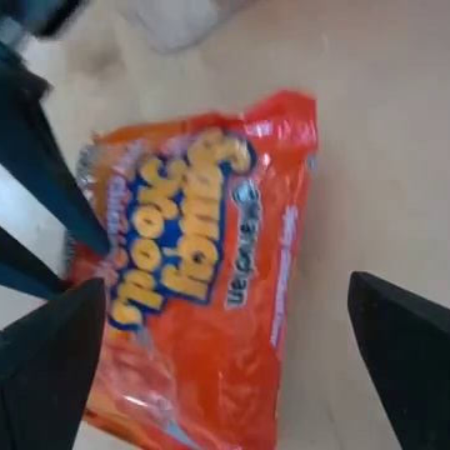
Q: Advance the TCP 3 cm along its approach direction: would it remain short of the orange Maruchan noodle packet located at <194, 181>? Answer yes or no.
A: Yes
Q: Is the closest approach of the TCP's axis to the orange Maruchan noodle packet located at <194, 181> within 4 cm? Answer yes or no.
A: Yes
